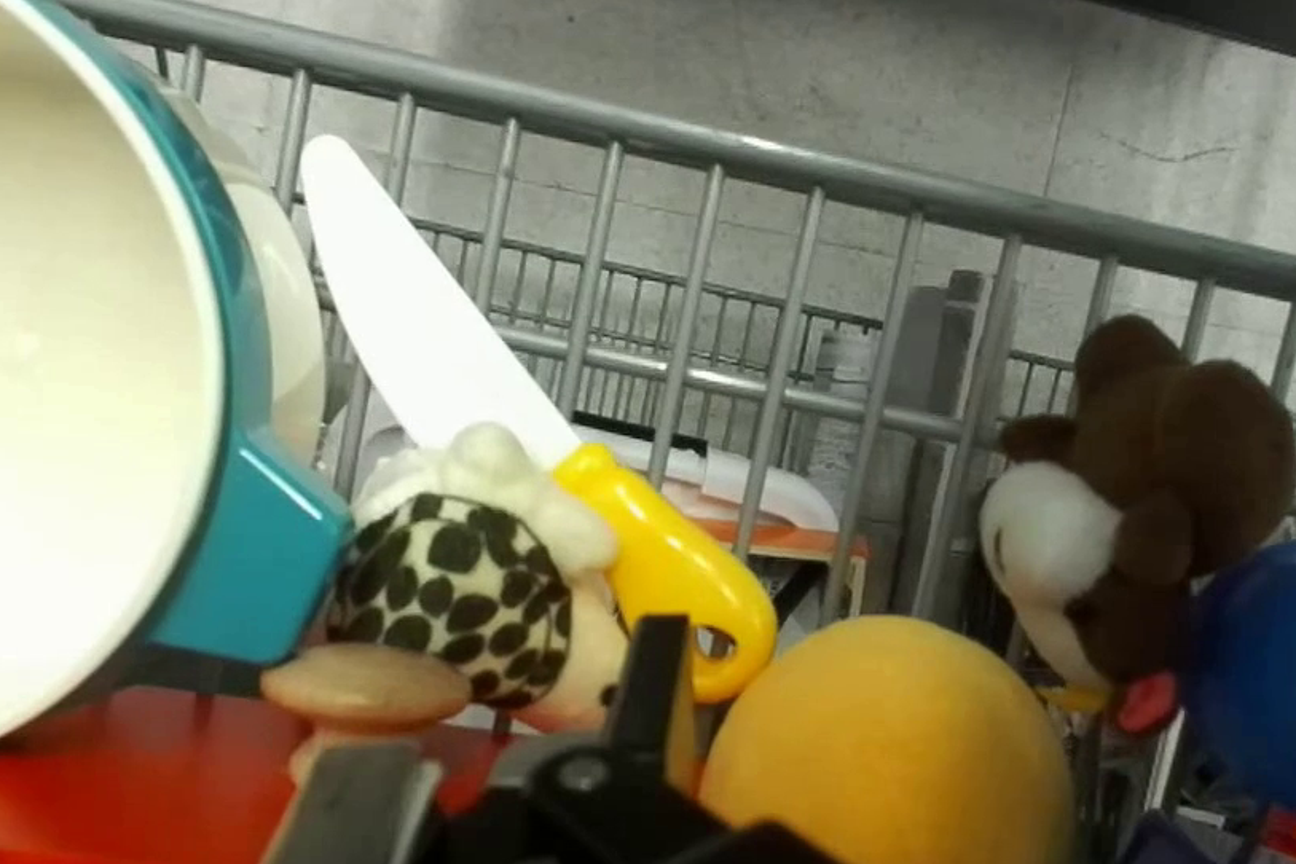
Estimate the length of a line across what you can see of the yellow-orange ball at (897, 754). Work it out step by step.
Real span ~ 6.2 cm
Opposite edges: (749, 684), (1070, 836)
Span in the image = sqrt((1070 - 749)**2 + (836 - 684)**2) = 355 px
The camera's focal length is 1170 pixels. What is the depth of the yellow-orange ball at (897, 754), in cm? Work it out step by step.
Distance from the camera = focal length * real span / span in the image = 1170 * 6.2 / 355 = 20.4 cm
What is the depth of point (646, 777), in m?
0.115
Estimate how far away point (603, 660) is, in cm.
22.2
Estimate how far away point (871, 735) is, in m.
0.198
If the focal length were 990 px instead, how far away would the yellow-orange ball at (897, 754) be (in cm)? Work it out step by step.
Distance from the camera = focal length * real span / span in the image = 990 * 6.2 / 355 = 17.3 cm
